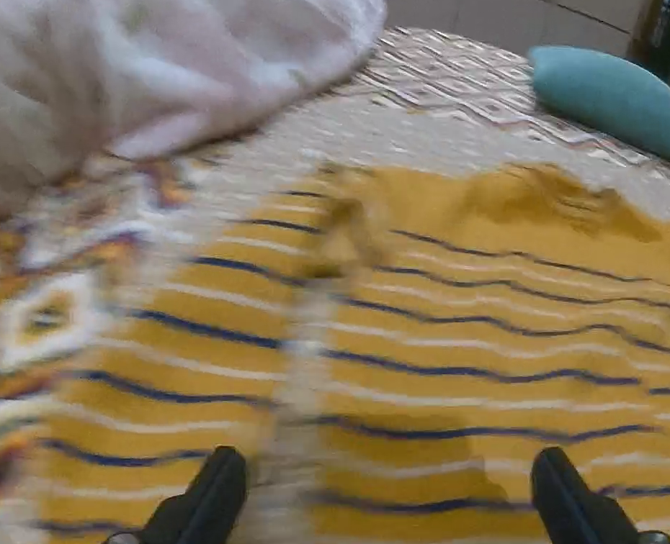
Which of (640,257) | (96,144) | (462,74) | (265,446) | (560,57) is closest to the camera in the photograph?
(265,446)

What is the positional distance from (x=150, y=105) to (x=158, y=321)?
268 millimetres

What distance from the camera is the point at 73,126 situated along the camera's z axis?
1.243 ft

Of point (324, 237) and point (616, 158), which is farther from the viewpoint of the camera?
point (616, 158)

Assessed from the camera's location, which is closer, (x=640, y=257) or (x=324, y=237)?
(x=324, y=237)

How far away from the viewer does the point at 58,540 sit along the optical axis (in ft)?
0.446

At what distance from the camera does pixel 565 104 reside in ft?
2.286

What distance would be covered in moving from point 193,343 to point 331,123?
1.217 ft

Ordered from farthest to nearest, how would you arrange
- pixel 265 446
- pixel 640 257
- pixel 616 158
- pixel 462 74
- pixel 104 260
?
pixel 462 74
pixel 616 158
pixel 640 257
pixel 104 260
pixel 265 446

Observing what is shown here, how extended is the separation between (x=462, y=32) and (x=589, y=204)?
70.85 inches

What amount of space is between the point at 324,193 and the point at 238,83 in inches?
8.10

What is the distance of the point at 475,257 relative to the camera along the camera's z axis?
1.042 feet

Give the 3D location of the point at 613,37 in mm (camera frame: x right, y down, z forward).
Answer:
(1248, -1180, 1583)

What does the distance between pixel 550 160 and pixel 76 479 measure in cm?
58.3

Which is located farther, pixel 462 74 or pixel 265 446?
pixel 462 74

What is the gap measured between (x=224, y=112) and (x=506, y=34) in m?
1.845

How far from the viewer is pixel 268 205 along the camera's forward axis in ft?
1.000

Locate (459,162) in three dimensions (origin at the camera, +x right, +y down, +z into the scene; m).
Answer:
(0.134, -0.124, 0.467)

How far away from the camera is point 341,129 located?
0.499m

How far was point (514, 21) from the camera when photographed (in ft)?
5.563

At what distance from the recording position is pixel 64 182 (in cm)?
38.7

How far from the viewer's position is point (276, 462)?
7.21 inches

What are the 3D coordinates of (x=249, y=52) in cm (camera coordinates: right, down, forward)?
(-10.6, -26.1, 47.3)
